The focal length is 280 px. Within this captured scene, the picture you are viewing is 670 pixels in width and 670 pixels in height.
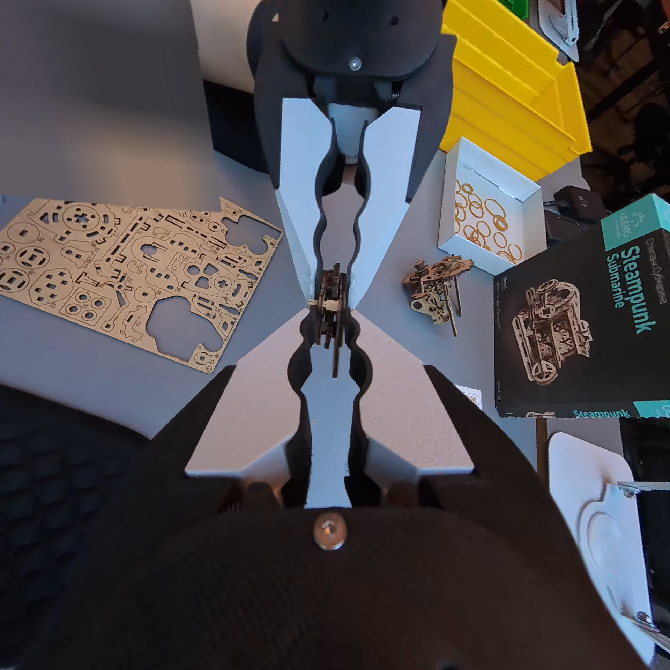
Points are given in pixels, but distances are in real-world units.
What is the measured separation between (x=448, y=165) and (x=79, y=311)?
19.15 inches

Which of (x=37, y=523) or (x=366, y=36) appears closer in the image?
(x=366, y=36)

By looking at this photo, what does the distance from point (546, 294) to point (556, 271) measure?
27mm

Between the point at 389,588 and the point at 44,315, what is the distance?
0.283 m

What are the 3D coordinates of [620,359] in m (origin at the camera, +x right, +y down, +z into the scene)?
(0.245, 0.021, 0.242)

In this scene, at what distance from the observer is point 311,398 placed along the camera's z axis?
0.266 m

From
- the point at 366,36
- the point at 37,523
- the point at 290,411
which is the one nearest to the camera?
the point at 290,411

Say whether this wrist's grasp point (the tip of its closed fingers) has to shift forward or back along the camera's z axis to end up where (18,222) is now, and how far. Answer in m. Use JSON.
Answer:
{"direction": "forward", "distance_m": 0.063}

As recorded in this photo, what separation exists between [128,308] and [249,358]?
0.628 ft

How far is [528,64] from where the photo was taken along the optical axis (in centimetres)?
47.0

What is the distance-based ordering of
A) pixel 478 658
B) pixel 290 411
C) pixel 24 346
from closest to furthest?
pixel 478 658 < pixel 290 411 < pixel 24 346

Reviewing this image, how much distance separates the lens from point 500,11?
42.5 centimetres

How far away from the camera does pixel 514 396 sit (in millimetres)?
323

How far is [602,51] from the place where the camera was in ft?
10.208

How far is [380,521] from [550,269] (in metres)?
0.385

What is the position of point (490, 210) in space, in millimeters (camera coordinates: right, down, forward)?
(249, -198, 449)

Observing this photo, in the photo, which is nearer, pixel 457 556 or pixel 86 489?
pixel 457 556

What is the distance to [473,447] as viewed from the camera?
68mm

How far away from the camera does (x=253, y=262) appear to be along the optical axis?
0.279 meters

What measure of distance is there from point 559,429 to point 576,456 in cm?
3.7

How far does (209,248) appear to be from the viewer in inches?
10.48

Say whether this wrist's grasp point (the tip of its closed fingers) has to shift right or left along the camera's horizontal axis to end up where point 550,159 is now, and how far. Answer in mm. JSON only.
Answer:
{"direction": "right", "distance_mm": 326}

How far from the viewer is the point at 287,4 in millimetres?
123

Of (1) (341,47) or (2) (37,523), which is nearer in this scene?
(1) (341,47)

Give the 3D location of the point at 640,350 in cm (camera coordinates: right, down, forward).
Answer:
(25.1, 1.2, 23.1)

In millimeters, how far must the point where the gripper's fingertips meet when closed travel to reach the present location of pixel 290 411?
83

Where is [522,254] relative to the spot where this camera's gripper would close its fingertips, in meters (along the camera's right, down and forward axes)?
(0.299, -0.114, 0.293)
